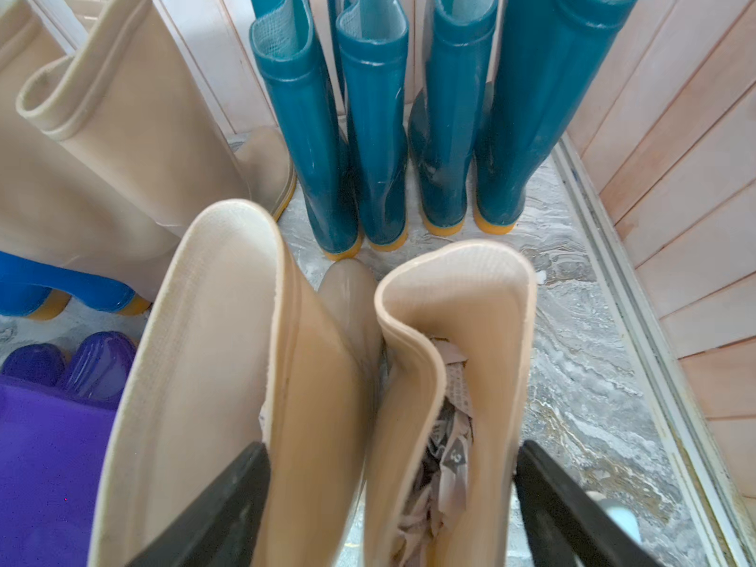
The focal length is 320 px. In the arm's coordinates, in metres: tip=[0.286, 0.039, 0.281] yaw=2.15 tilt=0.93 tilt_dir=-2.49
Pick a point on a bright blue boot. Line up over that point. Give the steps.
Bright blue boot: at (23, 272)
Where the gripper would land: (421, 451)
Gap right in the image ~ -0.379 m
Gap up in the image ~ 0.144 m
Image right, in the arm's axes = (cos(yaw), sin(yaw)) = (cos(2.15), sin(2.15)) = (-0.547, 0.837)
Image up, in the arm's axes = (-sin(yaw), cos(yaw)) = (-0.837, -0.547)
Move = gap right * image right + gap up * image up = -0.379 * (-0.547, 0.837) + 0.144 * (-0.837, -0.547) = (0.087, -0.396) m
New position = tip + move = (0.286, 0.039) + (0.087, -0.396) = (0.373, -0.357) m
Distance to move = sqrt(0.087**2 + (-0.396)**2) = 0.405 m
Lined up already (within 0.02 m)? 0.405 >= 0.02, so no
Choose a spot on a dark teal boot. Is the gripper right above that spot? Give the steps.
Dark teal boot: at (281, 32)
Where the gripper would land: (421, 451)
Gap right in the image ~ -0.075 m
Gap up in the image ~ 0.226 m
Image right, in the arm's axes = (cos(yaw), sin(yaw)) = (cos(2.15), sin(2.15)) = (-0.547, 0.837)
Image up, in the arm's axes = (-sin(yaw), cos(yaw)) = (-0.837, -0.547)
Move = gap right * image right + gap up * image up = -0.075 * (-0.547, 0.837) + 0.226 * (-0.837, -0.547) = (-0.148, -0.186) m
New position = tip + move = (0.286, 0.039) + (-0.148, -0.186) = (0.138, -0.147) m
Distance to move = sqrt((-0.148)**2 + (-0.186)**2) = 0.238 m
Lined up (within 0.02 m)? 0.238 >= 0.02, so no
